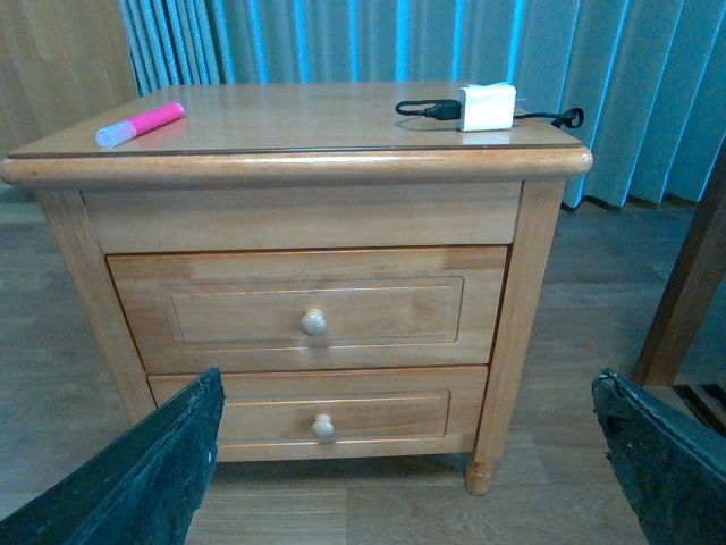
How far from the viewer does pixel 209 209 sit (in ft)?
1.264

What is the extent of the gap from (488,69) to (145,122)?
47.63 inches

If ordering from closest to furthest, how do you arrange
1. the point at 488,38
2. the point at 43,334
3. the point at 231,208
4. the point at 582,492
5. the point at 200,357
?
the point at 231,208 → the point at 200,357 → the point at 582,492 → the point at 43,334 → the point at 488,38

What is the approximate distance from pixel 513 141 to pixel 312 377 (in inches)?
12.29

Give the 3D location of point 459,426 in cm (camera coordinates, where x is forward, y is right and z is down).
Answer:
(55.3, 11.8, 18.2)

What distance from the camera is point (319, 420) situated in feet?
1.719

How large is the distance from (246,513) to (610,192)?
1.515 metres

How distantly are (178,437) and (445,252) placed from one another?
361 millimetres

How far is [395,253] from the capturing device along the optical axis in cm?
41.9

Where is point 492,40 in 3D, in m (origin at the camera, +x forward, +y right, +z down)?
(1.313, 0.377, -0.697)

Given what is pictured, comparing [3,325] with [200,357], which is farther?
[3,325]

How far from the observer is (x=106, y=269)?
1.354 feet

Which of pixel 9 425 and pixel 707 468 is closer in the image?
pixel 707 468

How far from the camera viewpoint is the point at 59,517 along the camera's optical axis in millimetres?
59

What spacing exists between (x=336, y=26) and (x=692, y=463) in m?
1.418

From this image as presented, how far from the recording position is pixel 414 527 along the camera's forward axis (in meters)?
0.609

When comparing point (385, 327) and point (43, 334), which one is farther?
point (43, 334)

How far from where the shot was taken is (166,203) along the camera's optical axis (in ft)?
1.248

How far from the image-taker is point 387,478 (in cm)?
67.3

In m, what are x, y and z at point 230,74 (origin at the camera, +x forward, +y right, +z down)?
(1.294, -0.384, -0.588)

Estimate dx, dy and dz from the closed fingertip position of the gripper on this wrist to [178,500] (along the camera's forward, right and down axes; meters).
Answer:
(-0.020, -0.041, 0.017)

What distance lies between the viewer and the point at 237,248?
409 mm

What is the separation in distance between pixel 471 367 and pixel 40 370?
33.32 inches

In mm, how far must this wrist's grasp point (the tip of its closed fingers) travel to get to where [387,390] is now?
425

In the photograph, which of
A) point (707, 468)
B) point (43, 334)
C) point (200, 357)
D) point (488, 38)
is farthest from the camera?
point (488, 38)

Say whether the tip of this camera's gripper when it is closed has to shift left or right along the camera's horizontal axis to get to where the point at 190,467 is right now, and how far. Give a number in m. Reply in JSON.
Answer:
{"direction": "left", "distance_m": 0.040}

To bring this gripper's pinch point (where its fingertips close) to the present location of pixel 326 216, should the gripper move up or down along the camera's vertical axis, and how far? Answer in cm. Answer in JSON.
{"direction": "up", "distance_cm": 7.6}
